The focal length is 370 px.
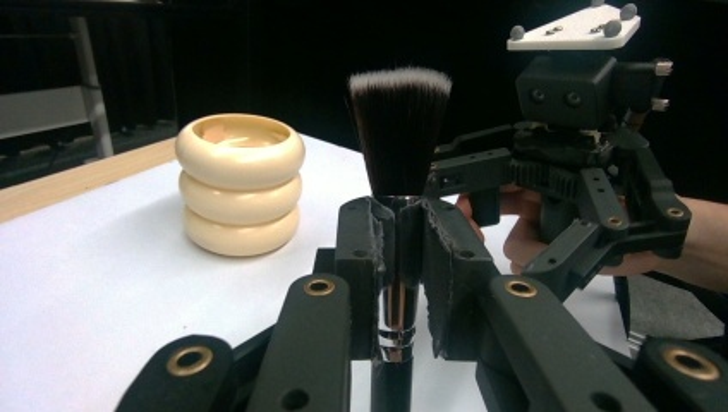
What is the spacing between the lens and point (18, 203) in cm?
36.0

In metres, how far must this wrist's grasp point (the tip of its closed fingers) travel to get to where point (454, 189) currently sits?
0.102

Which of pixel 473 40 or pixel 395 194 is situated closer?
pixel 395 194

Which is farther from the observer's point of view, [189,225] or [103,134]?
[103,134]

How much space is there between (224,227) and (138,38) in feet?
5.916

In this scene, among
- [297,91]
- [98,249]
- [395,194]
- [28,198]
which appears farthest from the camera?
[297,91]

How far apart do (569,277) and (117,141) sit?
2206 mm

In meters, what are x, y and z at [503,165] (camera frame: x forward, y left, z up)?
(0.206, -0.079, 0.022)

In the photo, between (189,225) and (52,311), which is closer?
(52,311)

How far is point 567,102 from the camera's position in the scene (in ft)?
0.632

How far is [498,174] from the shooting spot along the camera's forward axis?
20.8 cm

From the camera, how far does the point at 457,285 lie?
0.066 m

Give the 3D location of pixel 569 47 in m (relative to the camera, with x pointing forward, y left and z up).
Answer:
(0.183, -0.103, 0.078)

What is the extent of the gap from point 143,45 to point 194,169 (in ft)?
5.954

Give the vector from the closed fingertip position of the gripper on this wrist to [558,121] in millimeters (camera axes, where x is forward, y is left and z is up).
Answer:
(90, -97, 53)

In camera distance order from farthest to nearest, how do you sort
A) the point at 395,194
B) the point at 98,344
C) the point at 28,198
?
1. the point at 28,198
2. the point at 98,344
3. the point at 395,194

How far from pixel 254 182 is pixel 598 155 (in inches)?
8.62

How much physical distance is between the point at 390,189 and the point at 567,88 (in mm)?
149

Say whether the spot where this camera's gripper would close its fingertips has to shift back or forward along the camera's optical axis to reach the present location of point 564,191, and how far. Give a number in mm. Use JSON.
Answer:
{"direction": "forward", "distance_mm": 82}

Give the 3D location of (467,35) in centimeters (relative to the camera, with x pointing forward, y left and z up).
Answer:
(83.1, -23.7, 38.2)

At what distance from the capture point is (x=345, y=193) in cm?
44.3

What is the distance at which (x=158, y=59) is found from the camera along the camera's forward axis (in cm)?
174.3

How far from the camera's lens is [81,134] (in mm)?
1696

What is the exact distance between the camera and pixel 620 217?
142mm

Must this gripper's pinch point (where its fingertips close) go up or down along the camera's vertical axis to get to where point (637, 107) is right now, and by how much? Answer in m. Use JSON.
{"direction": "up", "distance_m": 0.056}

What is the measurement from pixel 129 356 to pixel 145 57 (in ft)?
6.252

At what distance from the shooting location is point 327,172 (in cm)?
48.1
